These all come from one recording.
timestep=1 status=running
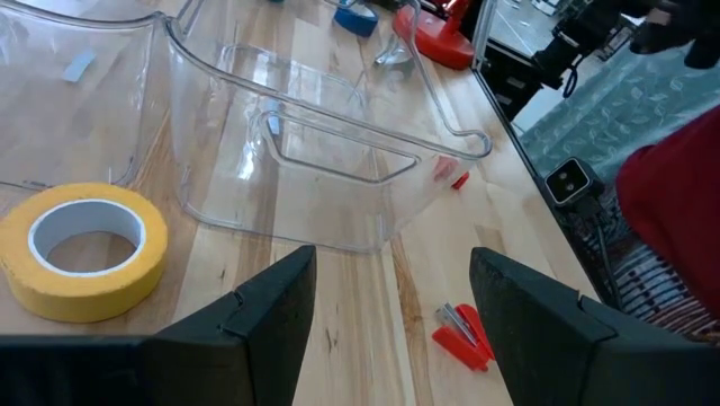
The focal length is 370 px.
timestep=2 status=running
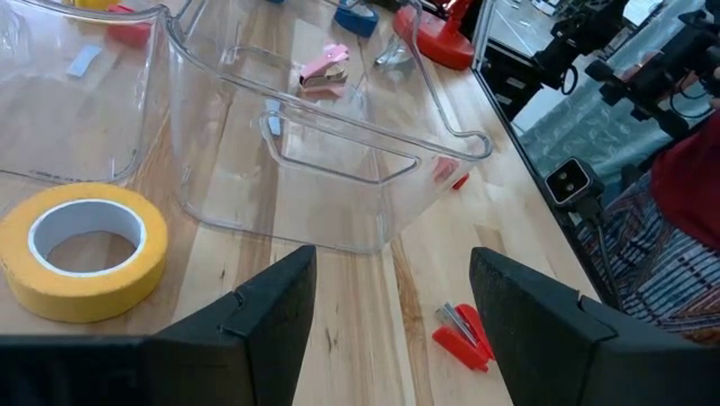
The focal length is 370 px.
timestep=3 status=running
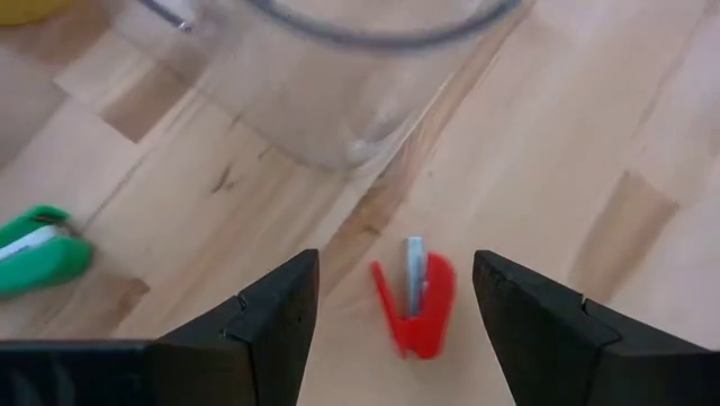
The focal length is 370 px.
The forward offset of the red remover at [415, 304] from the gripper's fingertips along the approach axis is 3.7 cm.
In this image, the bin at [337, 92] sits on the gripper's left.
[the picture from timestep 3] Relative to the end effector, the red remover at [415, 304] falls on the right.
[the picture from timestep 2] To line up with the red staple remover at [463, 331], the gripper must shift right.
